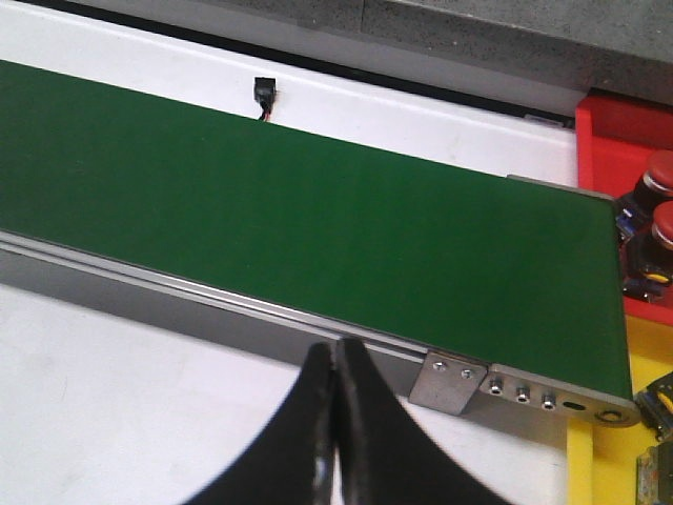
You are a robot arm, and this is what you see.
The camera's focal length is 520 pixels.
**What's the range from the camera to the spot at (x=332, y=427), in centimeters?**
8.8 cm.

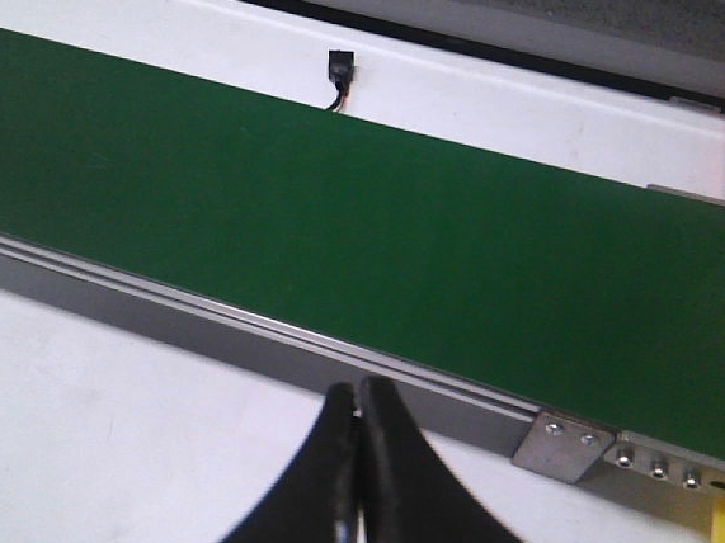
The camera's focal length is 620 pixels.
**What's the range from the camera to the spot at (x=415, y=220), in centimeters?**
33.7 cm.

